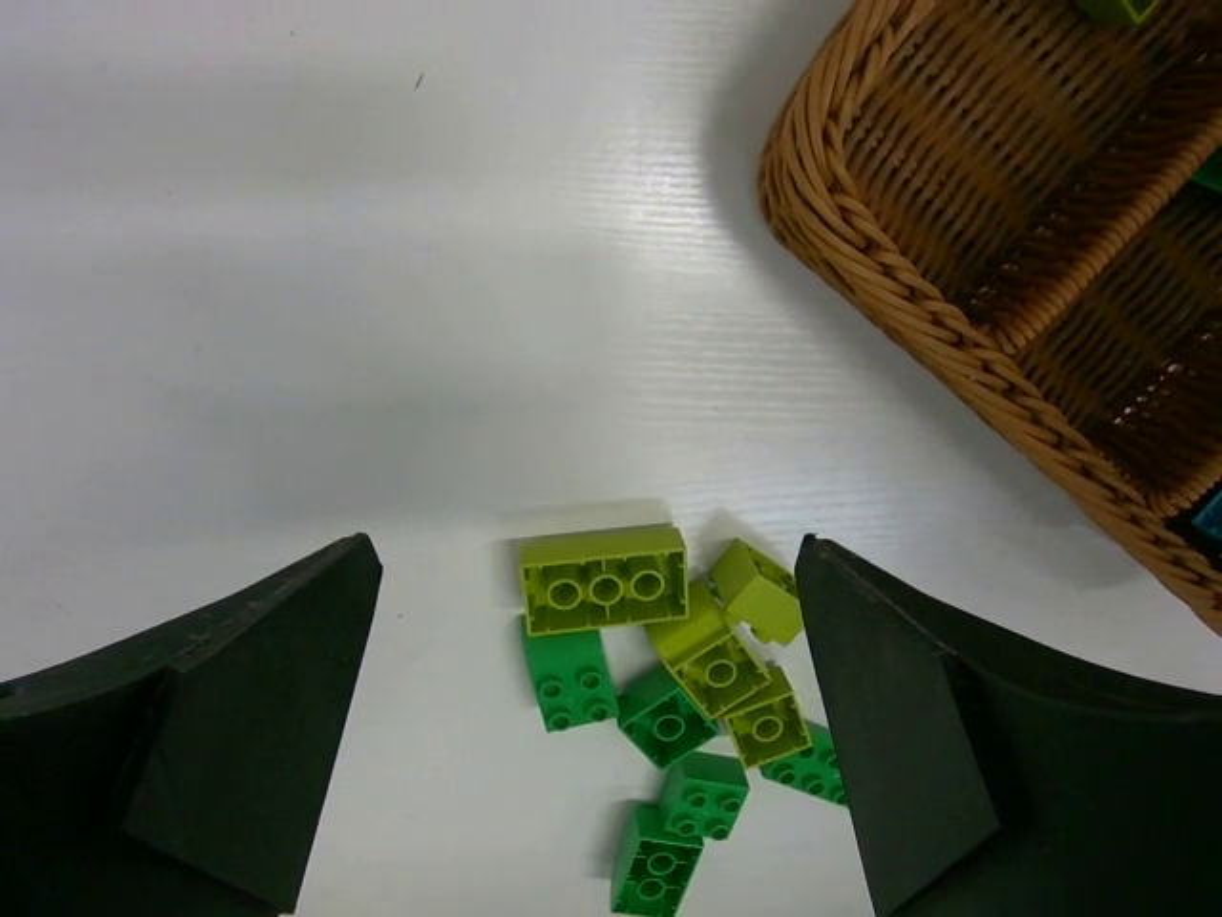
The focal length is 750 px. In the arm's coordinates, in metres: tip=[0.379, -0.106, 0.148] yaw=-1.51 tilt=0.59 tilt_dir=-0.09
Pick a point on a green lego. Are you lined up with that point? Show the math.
Green lego: at (587, 581)
Where the gripper would land: (560, 403)
Error right in the image ~ 0.008 m
Error up in the image ~ -0.068 m
Image right, in the arm's axes = (cos(yaw), sin(yaw)) = (cos(-1.51), sin(-1.51)) = (0.061, -0.998)
Image up, in the arm's axes = (-sin(yaw), cos(yaw)) = (0.998, 0.061)
Move = error right * image right + error up * image up = 0.008 * (0.061, -0.998) + (-0.068) * (0.998, 0.061) = (-0.067, -0.012) m
Goal = tip + move = (0.379, -0.106) + (-0.067, -0.012) = (0.312, -0.118) m
Distance to move = sqrt((-0.067)**2 + (-0.012)**2) = 0.068 m
Lined up (within 0.02 m)? 0.068 >= 0.02, so no
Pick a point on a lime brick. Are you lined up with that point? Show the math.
Lime brick: at (757, 591)
Where the gripper would land: (560, 403)
Error right in the image ~ 0.072 m
Error up in the image ~ -0.069 m
Image right, in the arm's axes = (cos(yaw), sin(yaw)) = (cos(-1.51), sin(-1.51)) = (0.061, -0.998)
Image up, in the arm's axes = (-sin(yaw), cos(yaw)) = (0.998, 0.061)
Move = error right * image right + error up * image up = 0.072 * (0.061, -0.998) + (-0.069) * (0.998, 0.061) = (-0.064, -0.076) m
Goal = tip + move = (0.379, -0.106) + (-0.064, -0.076) = (0.315, -0.182) m
Distance to move = sqrt((-0.064)**2 + (-0.076)**2) = 0.099 m
Lined up (within 0.02 m)? 0.099 >= 0.02, so no
